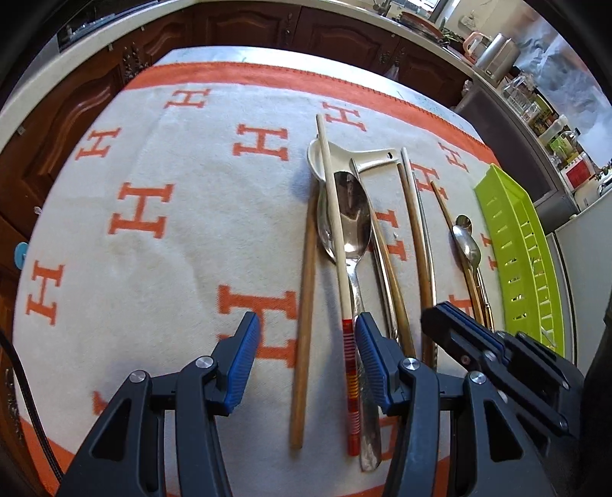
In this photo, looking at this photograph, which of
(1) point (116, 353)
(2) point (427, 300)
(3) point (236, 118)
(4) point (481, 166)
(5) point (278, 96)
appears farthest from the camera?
(4) point (481, 166)

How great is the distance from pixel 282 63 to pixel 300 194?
269 millimetres

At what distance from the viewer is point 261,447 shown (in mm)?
100

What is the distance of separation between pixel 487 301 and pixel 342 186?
6.62 inches

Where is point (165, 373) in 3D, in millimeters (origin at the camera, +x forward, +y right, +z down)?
(104, -78, 64)

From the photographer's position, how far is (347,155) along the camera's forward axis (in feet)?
0.621

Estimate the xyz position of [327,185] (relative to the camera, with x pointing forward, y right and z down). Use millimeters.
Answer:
(148, 15, -48)

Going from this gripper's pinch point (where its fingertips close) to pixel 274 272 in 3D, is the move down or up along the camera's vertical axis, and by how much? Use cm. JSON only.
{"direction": "up", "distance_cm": 2.7}

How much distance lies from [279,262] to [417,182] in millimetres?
168

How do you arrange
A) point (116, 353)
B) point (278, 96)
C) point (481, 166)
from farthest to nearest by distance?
point (481, 166) → point (278, 96) → point (116, 353)

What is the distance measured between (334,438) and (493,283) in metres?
0.220

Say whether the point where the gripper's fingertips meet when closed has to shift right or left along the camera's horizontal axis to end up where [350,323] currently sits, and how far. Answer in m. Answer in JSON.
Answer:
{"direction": "right", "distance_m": 0.026}

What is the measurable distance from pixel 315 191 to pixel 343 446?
17.8 cm

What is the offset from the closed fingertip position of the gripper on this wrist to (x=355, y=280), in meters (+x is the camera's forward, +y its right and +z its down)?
(0.020, 0.034, -0.021)

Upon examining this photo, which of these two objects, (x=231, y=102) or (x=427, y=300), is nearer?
(x=427, y=300)

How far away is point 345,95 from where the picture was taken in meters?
0.251

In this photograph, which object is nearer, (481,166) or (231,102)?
(231,102)

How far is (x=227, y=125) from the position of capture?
0.181 meters

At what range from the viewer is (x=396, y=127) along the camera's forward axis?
248mm

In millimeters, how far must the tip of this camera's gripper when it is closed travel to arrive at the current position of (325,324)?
15

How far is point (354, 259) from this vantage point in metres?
0.151

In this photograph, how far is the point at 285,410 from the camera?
113mm

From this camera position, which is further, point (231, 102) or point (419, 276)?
point (231, 102)

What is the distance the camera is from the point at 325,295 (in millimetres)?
144

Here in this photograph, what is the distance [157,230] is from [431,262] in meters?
0.207

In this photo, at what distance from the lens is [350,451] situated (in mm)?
108

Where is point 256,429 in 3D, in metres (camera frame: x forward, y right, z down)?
(0.104, -0.027, 0.095)
